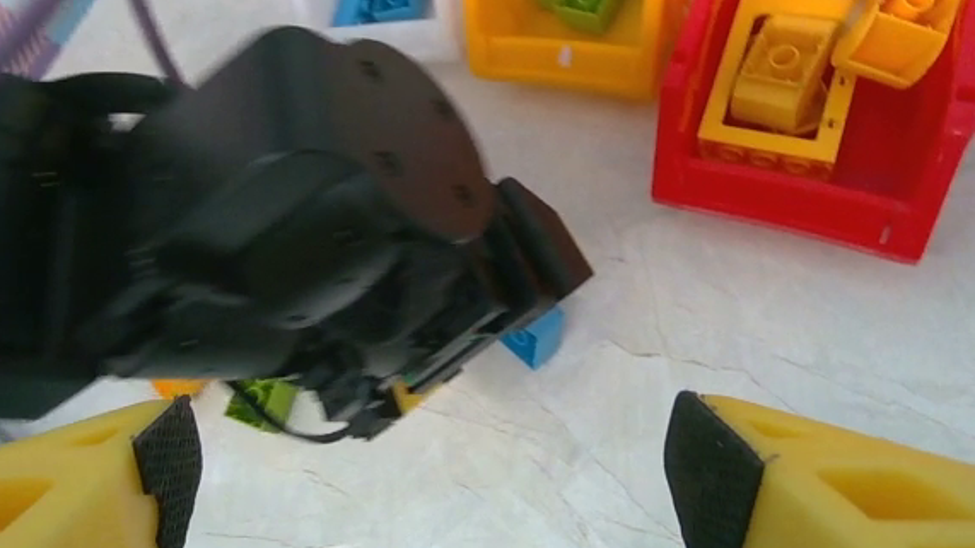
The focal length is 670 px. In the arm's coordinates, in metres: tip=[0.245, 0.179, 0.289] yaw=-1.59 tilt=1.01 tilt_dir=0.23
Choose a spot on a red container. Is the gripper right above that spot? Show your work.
Red container: at (770, 195)
Spot straight below the gripper: (648, 512)
Offset right in the image: about 0.083 m
Offset up in the image: about 0.131 m
Image right, in the arm's axes = (cos(yaw), sin(yaw)) = (cos(-1.59), sin(-1.59)) = (-0.019, -1.000)
Image up, in the arm's axes = (-sin(yaw), cos(yaw)) = (1.000, -0.019)
Move = offset right * image right + offset up * image up = 0.083 * (-0.019, -1.000) + 0.131 * (1.000, -0.019) = (0.129, -0.085) m
Target = tip + move = (0.245, 0.179) + (0.129, -0.085) = (0.374, 0.094) m
Distance to move = sqrt(0.129^2 + (-0.085)^2) = 0.154 m
Lined up (within 0.02 m)? 0.154 >= 0.02, so no
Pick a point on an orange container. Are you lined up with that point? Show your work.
Orange container: at (566, 50)
Spot straight below the gripper: (648, 512)
Offset right in the image: about -0.002 m
Offset up in the image: about 0.244 m
Image right, in the arm's axes = (cos(yaw), sin(yaw)) = (cos(-1.59), sin(-1.59)) = (-0.019, -1.000)
Image up, in the arm's axes = (-sin(yaw), cos(yaw)) = (1.000, -0.019)
Move = offset right * image right + offset up * image up = -0.002 * (-0.019, -1.000) + 0.244 * (1.000, -0.019) = (0.244, -0.003) m
Target = tip + move = (0.245, 0.179) + (0.244, -0.003) = (0.489, 0.176) m
Distance to move = sqrt(0.244^2 + (-0.003)^2) = 0.244 m
Lined up (within 0.02 m)? 0.244 >= 0.02, so no
